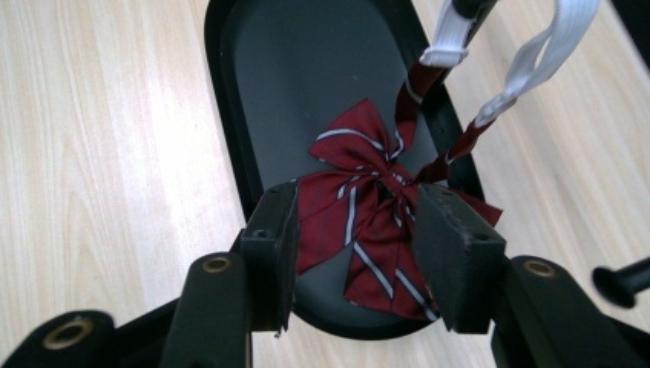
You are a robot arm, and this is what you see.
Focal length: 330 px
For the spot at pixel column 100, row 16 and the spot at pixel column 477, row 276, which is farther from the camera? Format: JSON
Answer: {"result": "spot at pixel column 100, row 16"}
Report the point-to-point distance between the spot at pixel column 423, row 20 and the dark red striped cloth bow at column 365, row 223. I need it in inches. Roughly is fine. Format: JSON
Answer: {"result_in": 7}
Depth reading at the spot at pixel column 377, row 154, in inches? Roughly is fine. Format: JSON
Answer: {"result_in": 9}
